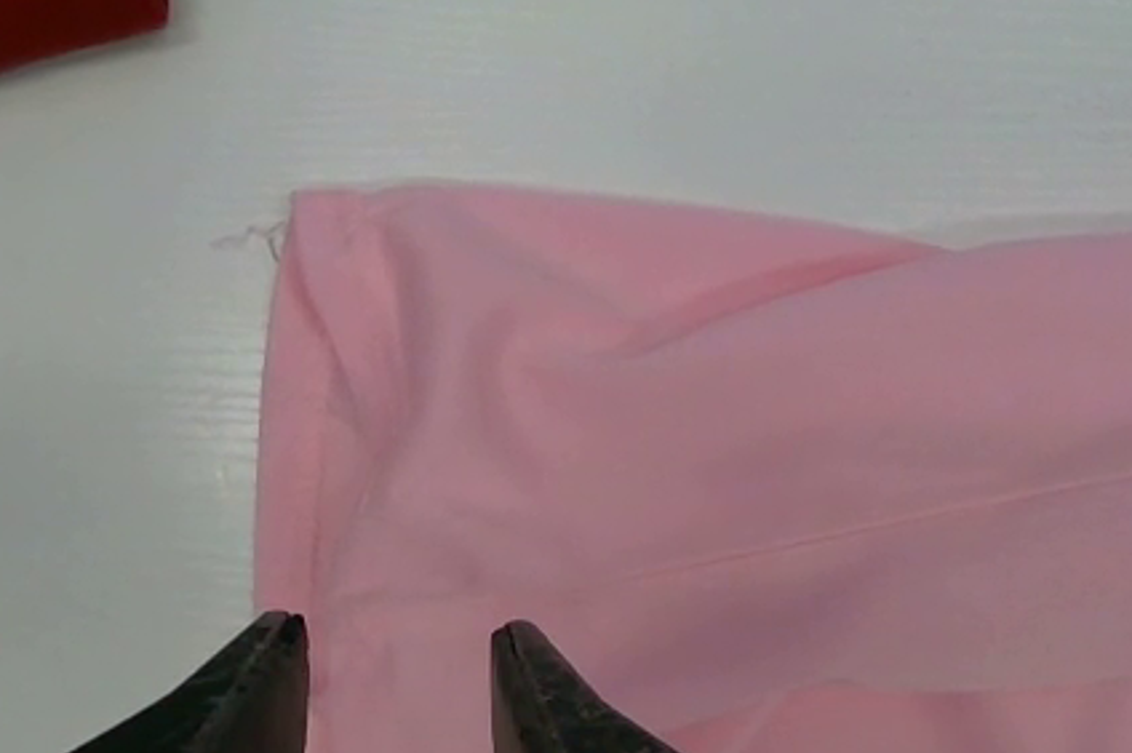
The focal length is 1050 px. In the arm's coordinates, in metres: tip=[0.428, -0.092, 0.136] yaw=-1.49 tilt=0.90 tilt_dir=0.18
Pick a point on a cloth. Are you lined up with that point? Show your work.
Cloth: at (895, 519)
Going straight down, the gripper lands at: (474, 585)
Gap right in the picture ~ 0.102 m
Gap up in the picture ~ 0.016 m
Picture right, in the arm's axes = (cos(yaw), sin(yaw)) = (cos(-1.49), sin(-1.49)) = (0.081, -0.997)
Picture up, in the arm's axes = (-sin(yaw), cos(yaw)) = (0.997, 0.081)
Move = gap right * picture right + gap up * picture up = 0.102 * (0.081, -0.997) + 0.016 * (0.997, 0.081) = (0.024, -0.100) m
Goal = tip + move = (0.428, -0.092) + (0.024, -0.100) = (0.452, -0.192) m
Length of the move = sqrt(0.024**2 + (-0.100)**2) = 0.103 m
Lined up (within 0.02 m)? 0.103 >= 0.02, so no
